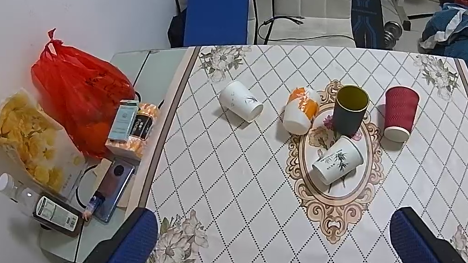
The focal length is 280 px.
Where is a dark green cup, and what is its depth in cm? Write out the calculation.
Pixel: (352, 109)
Edge pixels: (334, 107), (364, 115)
Size in pixels = √((364 - 334)² + (115 - 107)²) = 31 px
Real size ≈ 6.4 cm
Depth = focal length × real size / size in pixels = 280 × 6.4 / 31 = 57.8 cm
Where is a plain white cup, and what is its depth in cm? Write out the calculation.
Pixel: (241, 100)
Edge pixels: (223, 88), (255, 118)
Size in pixels = √((255 - 223)² + (118 - 88)²) = 44 px
Real size ≈ 10.3 cm
Depth = focal length × real size / size in pixels = 280 × 10.3 / 44 = 65.5 cm
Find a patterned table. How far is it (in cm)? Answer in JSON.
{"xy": [253, 196], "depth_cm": 57.5}
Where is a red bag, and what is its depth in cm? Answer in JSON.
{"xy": [79, 90], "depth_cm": 56.9}
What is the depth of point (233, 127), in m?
0.674
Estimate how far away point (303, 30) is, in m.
1.331
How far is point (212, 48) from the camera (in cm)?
83.9
